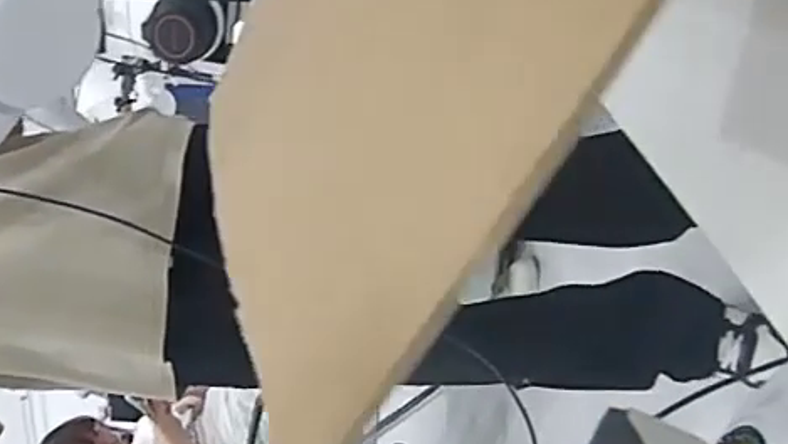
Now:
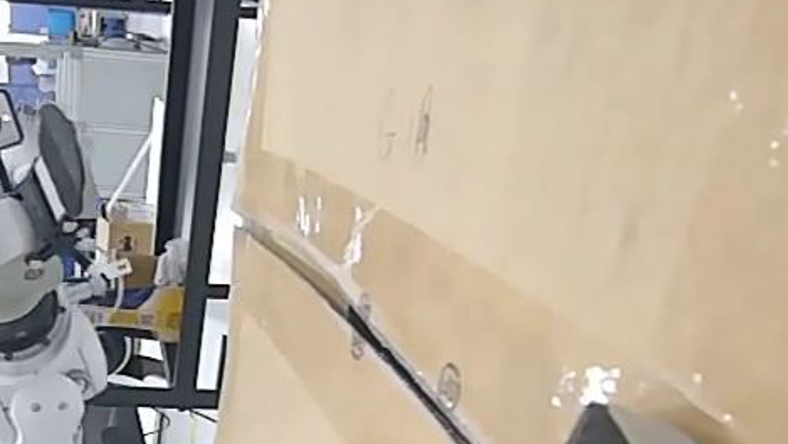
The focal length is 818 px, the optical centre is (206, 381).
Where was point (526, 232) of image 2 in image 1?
out of view
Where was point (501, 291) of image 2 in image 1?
out of view
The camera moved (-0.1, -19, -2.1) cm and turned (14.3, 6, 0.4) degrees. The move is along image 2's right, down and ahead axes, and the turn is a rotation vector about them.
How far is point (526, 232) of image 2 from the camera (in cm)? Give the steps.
Same point in image 1: out of view, so can't triangulate
Depth ≈ 12.9 cm
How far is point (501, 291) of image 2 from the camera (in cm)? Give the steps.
Same point in image 1: out of view, so can't triangulate
Depth ≈ 13.6 cm
